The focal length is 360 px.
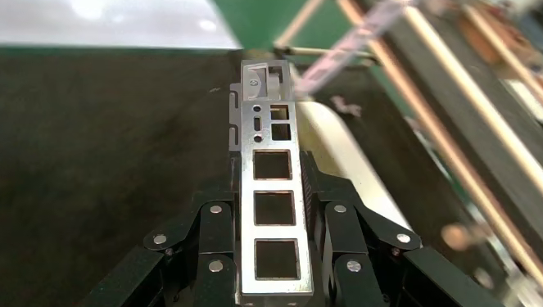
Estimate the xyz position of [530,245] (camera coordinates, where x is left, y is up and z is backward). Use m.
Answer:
(-0.553, -0.198, -0.788)

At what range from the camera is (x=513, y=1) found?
5.290 meters

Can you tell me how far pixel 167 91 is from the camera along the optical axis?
1.183 feet

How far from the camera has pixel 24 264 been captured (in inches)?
8.60

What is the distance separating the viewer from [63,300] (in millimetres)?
221

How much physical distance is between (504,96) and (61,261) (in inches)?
55.95

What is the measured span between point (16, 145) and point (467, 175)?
2.898ft

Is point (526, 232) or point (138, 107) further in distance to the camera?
point (526, 232)

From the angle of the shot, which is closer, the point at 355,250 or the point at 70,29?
the point at 355,250

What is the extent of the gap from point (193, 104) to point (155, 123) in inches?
2.10

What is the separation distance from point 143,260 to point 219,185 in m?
0.046

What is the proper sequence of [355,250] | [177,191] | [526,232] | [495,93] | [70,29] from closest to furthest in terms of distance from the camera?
[355,250], [177,191], [70,29], [526,232], [495,93]

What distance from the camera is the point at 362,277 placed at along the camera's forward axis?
95 mm

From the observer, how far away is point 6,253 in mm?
216

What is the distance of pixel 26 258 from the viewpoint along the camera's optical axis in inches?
8.68

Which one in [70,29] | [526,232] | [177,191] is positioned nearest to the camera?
[177,191]

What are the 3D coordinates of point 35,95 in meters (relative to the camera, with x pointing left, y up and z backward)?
(0.194, 0.048, -0.280)

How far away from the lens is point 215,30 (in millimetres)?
673

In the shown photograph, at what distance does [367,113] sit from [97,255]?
1.271 meters

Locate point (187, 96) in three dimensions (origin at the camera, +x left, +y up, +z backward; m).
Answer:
(0.088, 0.060, -0.372)

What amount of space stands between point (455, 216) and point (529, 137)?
1.393ft

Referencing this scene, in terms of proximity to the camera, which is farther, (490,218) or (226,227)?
(490,218)

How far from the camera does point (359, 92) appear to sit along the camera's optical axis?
1441mm
